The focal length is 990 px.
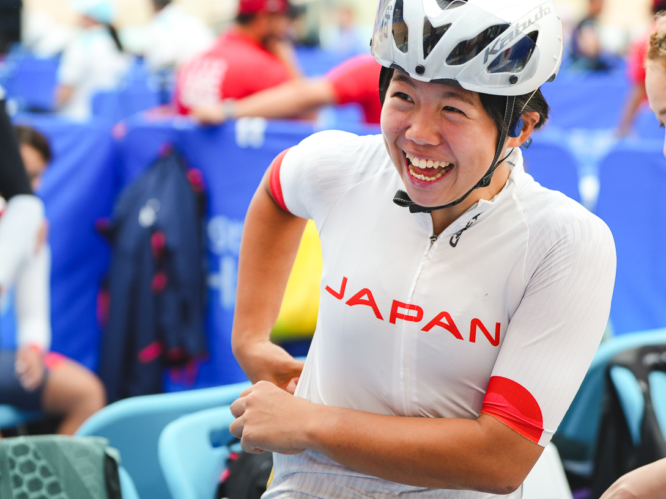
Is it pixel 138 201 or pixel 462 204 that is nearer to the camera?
pixel 462 204

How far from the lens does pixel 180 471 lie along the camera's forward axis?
8.60ft

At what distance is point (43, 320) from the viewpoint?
379cm

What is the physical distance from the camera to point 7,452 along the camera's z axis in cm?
249

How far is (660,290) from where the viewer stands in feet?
14.7

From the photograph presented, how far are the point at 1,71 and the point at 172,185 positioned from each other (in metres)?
8.18

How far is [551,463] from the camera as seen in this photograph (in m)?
2.99

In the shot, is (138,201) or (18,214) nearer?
(18,214)

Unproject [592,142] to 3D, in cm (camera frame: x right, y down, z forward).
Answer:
(232, -96, 871)

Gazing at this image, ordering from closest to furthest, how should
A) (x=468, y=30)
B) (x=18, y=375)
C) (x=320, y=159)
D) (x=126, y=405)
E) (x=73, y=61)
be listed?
(x=468, y=30) → (x=320, y=159) → (x=126, y=405) → (x=18, y=375) → (x=73, y=61)

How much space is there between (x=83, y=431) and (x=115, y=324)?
1844 millimetres

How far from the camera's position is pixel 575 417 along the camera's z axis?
3519mm

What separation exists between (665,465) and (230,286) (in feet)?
10.7

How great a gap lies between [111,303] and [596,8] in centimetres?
923

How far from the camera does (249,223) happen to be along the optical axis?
1.87 m

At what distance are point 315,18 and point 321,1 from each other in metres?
0.45

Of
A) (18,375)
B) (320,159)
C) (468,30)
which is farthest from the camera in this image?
(18,375)

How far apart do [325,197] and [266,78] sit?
10.6 ft

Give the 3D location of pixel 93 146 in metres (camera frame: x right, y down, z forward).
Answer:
(-1.20, -0.52, 5.06)

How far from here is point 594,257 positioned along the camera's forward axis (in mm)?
1476

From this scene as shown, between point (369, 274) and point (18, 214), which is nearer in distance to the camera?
point (369, 274)

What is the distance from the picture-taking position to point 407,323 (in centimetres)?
152

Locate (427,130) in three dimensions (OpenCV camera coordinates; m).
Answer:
(0.14, -0.18, 1.48)
